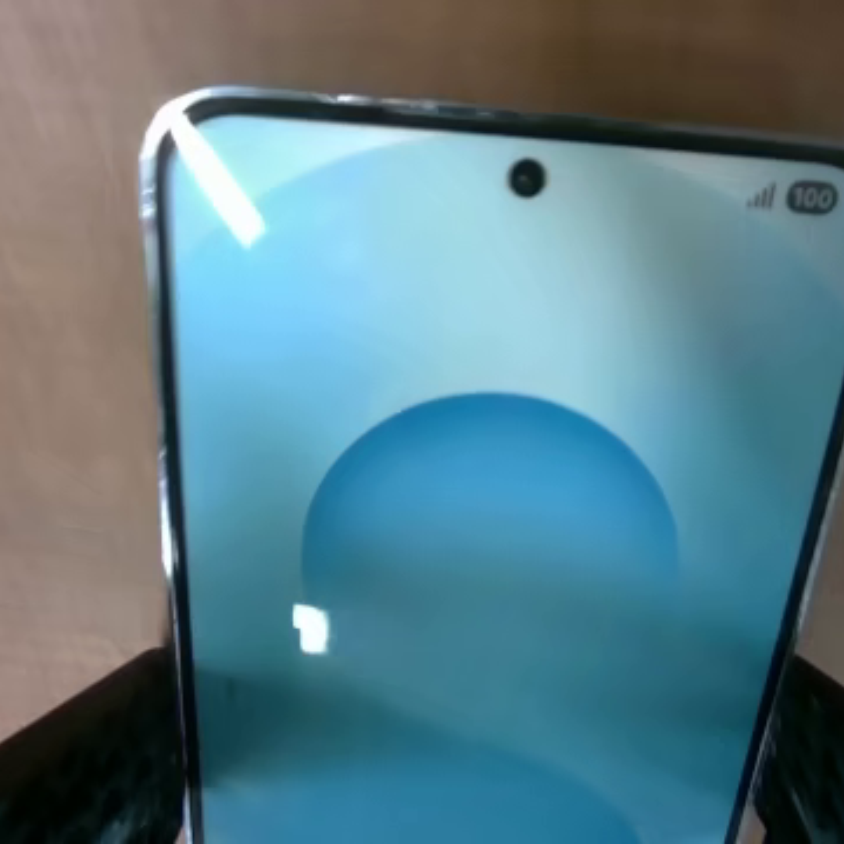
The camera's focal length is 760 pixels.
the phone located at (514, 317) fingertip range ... 5 cm.
